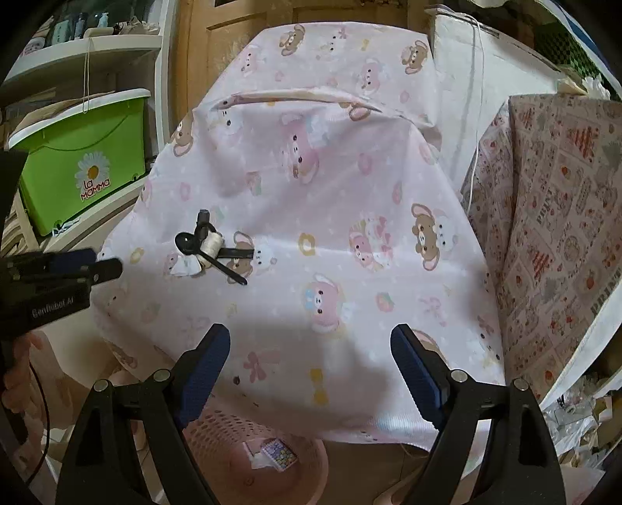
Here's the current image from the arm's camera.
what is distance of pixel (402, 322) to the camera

23.5cm

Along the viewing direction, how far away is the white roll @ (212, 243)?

29.0cm

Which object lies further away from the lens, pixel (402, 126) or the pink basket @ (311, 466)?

the pink basket @ (311, 466)

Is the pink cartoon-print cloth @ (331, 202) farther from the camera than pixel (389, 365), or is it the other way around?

the pink cartoon-print cloth @ (331, 202)

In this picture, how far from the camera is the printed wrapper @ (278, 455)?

39.2cm

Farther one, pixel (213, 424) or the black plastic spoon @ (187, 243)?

pixel (213, 424)

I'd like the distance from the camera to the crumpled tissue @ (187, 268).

28.0cm

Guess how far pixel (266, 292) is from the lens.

26.2cm

